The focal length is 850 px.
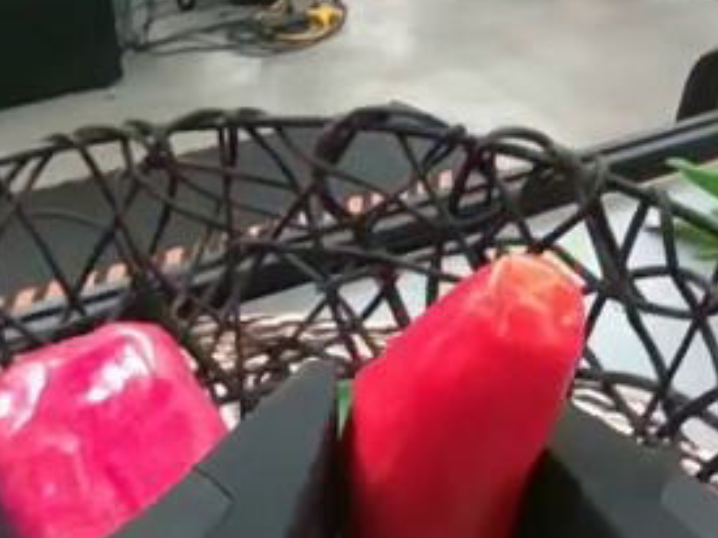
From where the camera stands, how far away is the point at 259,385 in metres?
0.28

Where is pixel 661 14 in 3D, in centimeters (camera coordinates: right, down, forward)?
(105.5, -89.1, 296.2)

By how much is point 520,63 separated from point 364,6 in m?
0.72

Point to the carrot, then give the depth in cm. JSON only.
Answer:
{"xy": [442, 455], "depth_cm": 8.0}

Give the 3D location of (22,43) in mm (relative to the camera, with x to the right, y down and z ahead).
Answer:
(-963, -645, 2363)

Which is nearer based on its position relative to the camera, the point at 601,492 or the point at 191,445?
the point at 601,492

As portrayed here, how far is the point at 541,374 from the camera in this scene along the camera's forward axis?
76 mm

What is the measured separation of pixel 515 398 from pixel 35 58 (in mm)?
2592

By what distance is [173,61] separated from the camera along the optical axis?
2.68 meters

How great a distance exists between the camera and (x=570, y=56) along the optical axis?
105.38 inches

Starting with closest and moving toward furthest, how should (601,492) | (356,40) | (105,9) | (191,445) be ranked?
(601,492)
(191,445)
(105,9)
(356,40)

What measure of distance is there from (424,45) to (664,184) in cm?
239.8

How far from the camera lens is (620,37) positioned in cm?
279.1

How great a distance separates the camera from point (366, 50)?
2.72 meters

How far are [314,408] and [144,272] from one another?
192 mm

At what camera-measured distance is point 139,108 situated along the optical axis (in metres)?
2.41

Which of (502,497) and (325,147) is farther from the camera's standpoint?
(325,147)

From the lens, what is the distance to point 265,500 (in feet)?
0.23
